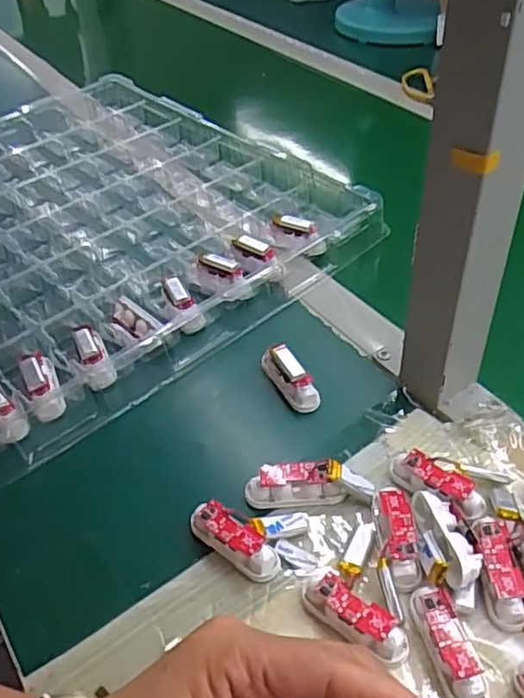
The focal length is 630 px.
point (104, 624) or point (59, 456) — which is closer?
point (104, 624)

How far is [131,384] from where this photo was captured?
475 mm

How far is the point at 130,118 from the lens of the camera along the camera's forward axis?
0.800m

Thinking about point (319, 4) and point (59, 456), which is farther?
point (319, 4)

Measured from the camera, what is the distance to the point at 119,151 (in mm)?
721

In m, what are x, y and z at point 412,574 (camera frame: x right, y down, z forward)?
(0.083, 0.125, 0.340)

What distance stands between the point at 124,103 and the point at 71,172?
161mm

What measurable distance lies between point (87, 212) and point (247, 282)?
21.9cm

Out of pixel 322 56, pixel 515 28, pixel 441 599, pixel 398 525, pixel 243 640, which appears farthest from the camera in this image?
pixel 322 56

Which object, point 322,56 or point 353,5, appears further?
point 353,5

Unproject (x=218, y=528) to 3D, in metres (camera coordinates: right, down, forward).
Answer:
(-0.025, 0.104, 0.362)

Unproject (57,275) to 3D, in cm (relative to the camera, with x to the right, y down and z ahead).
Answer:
(-18.2, -6.5, 56.8)

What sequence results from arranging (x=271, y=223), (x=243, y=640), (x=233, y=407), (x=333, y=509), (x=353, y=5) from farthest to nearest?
(x=353, y=5), (x=271, y=223), (x=233, y=407), (x=333, y=509), (x=243, y=640)

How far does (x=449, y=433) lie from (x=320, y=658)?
0.798 ft

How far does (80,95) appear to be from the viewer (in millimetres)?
820

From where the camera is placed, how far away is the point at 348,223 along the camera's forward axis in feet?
1.935

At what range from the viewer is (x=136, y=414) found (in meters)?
0.459

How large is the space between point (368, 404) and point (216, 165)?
1.226 ft

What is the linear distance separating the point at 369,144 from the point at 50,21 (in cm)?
119.0

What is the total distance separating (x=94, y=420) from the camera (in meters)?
0.442

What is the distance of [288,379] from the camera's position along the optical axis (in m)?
0.444

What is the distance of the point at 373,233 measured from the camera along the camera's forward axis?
0.591 metres

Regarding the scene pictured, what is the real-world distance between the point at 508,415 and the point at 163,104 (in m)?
0.577
